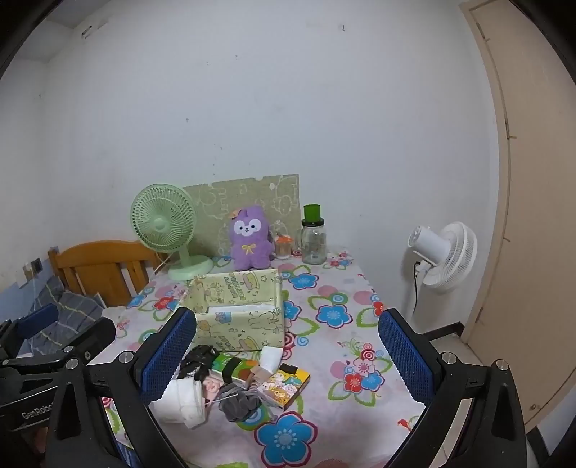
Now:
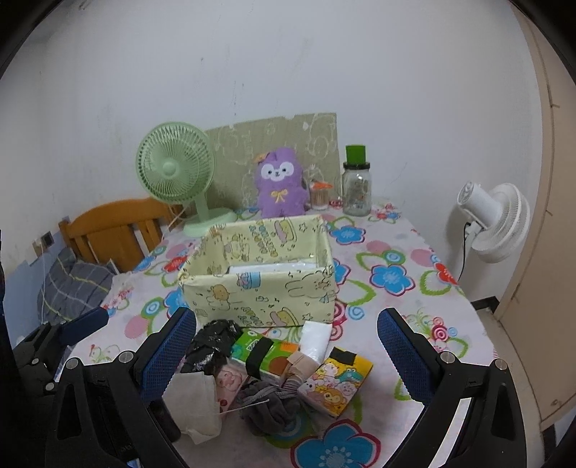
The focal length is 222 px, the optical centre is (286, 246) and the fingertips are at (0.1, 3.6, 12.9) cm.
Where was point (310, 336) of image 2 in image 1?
[267, 356]
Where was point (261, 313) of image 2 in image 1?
[232, 340]
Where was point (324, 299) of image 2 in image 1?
[275, 331]
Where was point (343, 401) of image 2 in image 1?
[287, 396]
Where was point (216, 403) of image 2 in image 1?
[202, 398]
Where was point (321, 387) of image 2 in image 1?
[273, 387]
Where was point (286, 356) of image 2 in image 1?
[249, 368]
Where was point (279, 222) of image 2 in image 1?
[246, 274]
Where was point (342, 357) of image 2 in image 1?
[287, 369]
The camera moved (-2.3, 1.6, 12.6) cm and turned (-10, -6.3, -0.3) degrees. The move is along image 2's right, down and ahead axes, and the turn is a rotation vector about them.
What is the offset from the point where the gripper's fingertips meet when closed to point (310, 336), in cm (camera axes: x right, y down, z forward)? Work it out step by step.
Same point in image 1: (267, 356)
Lens distortion: too large to triangulate
Estimated depth ≈ 25.1 cm
Right of the camera ≈ 2.9 cm
Down from the camera ≈ 10.8 cm
Offset = (right, down, depth) - fingertips = (2.9, 10.8, 25.1) - (0.1, 3.6, 12.9) = (2.8, 7.2, 12.2) cm
Would closing now pinch that exact spot? no
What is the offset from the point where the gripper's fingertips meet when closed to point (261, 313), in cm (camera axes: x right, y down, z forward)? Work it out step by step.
Same point in image 1: (232, 340)
Lens distortion: too large to triangulate
Estimated depth ≈ 27.4 cm
Right of the camera ≈ -3.2 cm
Down from the camera ≈ 8.5 cm
Offset = (right, down, depth) - fingertips = (-3.2, 8.5, 27.4) - (0.1, 3.6, 12.9) = (-3.3, 4.9, 14.5) cm
Would closing now pinch that exact spot? no
